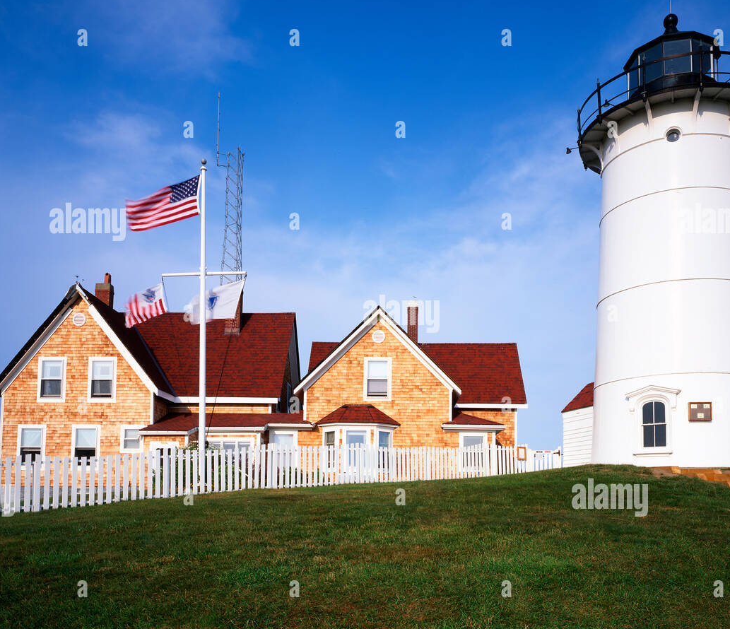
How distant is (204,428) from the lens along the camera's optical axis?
852 inches

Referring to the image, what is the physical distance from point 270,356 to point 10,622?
2563 cm

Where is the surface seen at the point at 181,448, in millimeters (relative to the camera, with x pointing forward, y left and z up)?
(26228, 6727, -4948)

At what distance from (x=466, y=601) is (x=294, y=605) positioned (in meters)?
1.95

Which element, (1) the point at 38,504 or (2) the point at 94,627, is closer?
(2) the point at 94,627

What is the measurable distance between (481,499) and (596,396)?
890 cm

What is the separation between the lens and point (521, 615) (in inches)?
292

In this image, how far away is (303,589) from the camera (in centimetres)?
841

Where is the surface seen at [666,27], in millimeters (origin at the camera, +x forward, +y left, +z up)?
(22326, -9515, 9063)

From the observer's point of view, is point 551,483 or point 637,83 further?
point 637,83

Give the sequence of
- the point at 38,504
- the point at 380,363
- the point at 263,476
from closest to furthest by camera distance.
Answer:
1. the point at 38,504
2. the point at 263,476
3. the point at 380,363

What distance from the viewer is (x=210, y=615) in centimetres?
762

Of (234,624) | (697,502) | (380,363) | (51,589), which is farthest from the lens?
(380,363)

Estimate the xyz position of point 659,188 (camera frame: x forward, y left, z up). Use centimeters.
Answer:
(2073, -873, 373)

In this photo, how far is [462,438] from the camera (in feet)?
97.5

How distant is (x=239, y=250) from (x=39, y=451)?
13897 millimetres

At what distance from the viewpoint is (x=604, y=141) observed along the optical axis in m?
23.3

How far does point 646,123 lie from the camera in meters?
21.5

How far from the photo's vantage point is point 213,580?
29.1 ft

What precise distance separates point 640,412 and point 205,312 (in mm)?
13699

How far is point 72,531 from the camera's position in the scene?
12.4 meters

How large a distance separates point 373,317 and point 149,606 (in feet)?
74.3

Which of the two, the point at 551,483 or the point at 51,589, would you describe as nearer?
the point at 51,589
